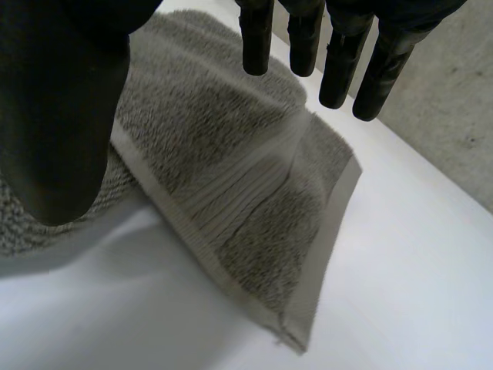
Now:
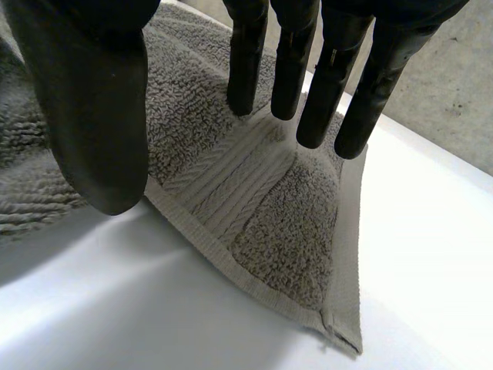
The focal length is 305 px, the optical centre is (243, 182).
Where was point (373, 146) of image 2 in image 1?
[378, 166]
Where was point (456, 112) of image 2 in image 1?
[468, 145]
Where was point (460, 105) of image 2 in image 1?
[472, 139]
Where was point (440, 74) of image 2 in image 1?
[459, 105]
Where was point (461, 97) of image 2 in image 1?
[475, 131]
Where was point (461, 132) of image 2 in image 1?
[469, 166]
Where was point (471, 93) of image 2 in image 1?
[485, 129]
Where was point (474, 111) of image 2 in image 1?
[485, 147]
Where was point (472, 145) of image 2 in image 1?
[477, 179]
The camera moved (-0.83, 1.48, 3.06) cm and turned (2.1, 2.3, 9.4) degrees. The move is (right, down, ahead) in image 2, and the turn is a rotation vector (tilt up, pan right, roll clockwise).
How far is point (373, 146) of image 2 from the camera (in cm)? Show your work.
In image 1: (378, 166)
Lens distortion: small
Corrected for the turn = (378, 166) rotated by (-2.1, -2.3, -9.4) degrees = (360, 157)
Parallax in x = 360 - 373 = -13 px
Pixels from centre = 360 - 243 = 117 px
Depth = (focal length × move right - pixels from centre × move ahead) / parallax = (305 × (-0.83) - 117 × 3.06) / (-13) = (-253.15 - 358.02) / (-13) = -611.17 / (-13) = 47.0 cm
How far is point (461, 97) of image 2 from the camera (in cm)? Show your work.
In image 1: (475, 131)
Lens distortion: small
Corrected for the turn = (475, 131) rotated by (-2.1, -2.3, -9.4) degrees = (445, 109)
Parallax in x = 445 - 461 = -16 px
Pixels from centre = 445 - 243 = 202 px
Depth = (focal length × move right - pixels from centre × move ahead) / parallax = (305 × (-0.83) - 202 × 3.06) / (-16) = (-253.15 - 618.12) / (-16) = -871.27 / (-16) = 54.5 cm
